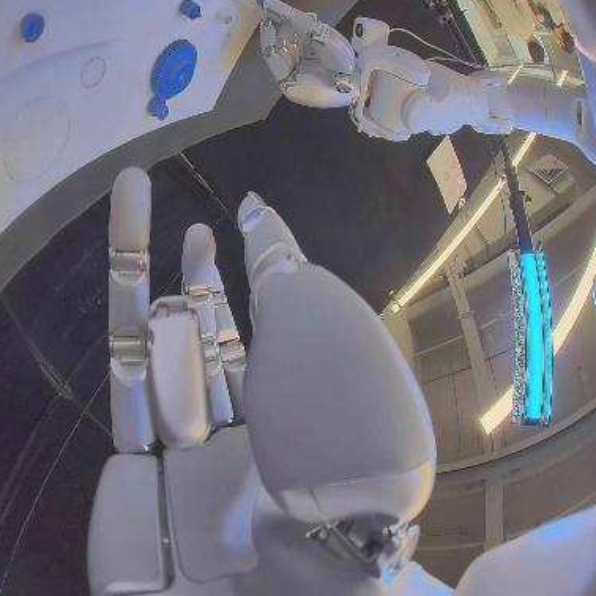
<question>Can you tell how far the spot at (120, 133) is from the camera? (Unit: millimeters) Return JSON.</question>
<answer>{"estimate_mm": 153}</answer>
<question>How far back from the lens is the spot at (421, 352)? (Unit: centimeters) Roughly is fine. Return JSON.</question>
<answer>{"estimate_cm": 323}</answer>
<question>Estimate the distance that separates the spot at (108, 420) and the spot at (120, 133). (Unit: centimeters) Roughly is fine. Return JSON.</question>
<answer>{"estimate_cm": 66}</answer>
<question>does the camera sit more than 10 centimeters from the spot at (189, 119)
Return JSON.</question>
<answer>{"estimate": true}</answer>
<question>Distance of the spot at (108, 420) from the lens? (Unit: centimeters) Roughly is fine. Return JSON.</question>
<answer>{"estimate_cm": 44}</answer>
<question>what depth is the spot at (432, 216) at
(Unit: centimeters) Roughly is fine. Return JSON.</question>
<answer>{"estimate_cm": 106}</answer>
